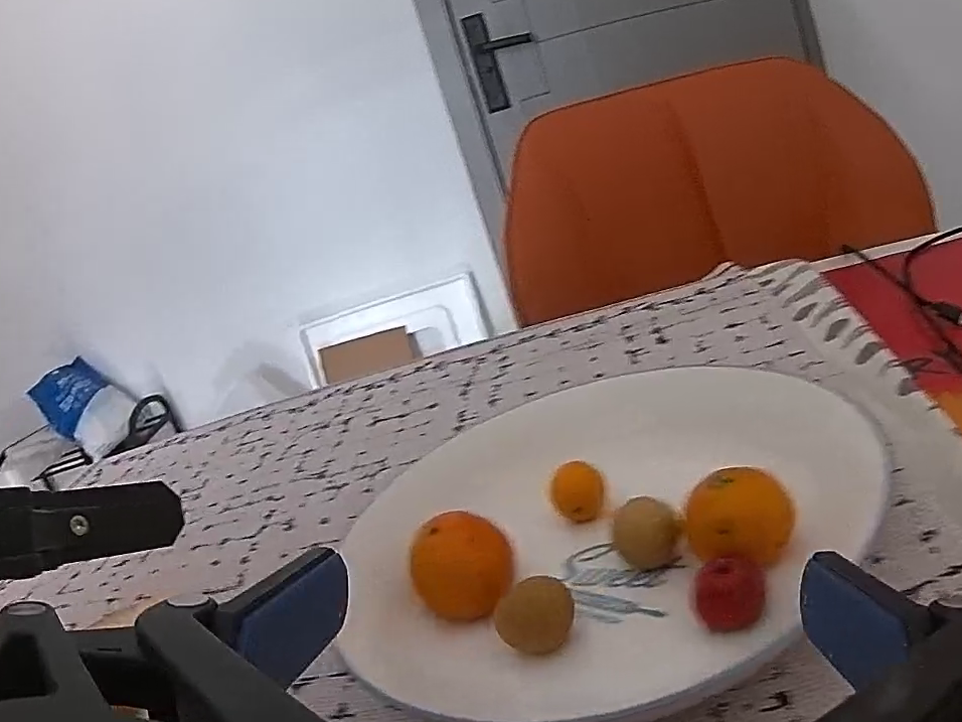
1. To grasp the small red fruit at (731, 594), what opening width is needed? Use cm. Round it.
About 2 cm.
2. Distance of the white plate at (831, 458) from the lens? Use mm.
About 260 mm.
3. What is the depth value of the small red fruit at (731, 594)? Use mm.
About 224 mm.
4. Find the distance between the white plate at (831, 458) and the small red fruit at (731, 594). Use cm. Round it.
About 7 cm.
